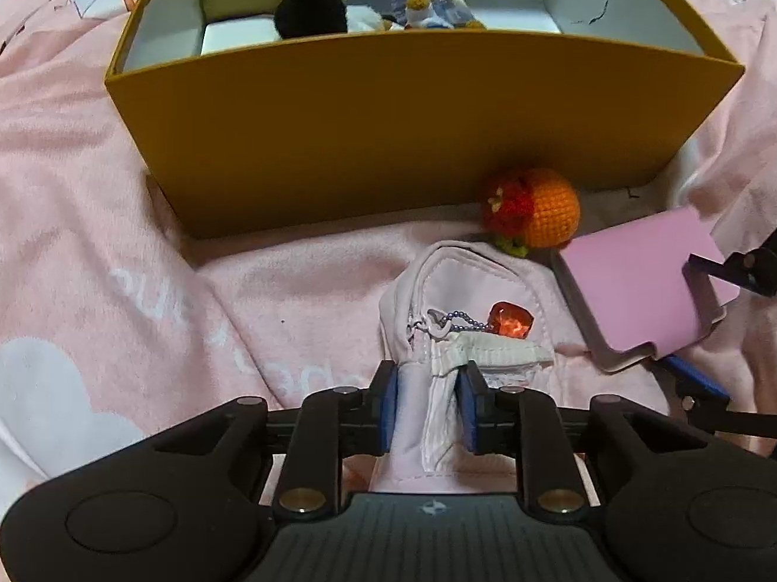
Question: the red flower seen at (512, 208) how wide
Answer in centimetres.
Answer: 2.4 cm

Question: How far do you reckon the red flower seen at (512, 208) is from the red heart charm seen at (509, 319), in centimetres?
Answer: 5.7 cm

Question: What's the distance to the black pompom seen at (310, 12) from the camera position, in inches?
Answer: 6.6 in

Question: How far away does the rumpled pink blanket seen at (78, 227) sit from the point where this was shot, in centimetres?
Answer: 14.6 cm

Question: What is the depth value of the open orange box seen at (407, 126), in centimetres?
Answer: 17.6 cm

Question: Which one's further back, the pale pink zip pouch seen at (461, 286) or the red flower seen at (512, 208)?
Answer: The red flower

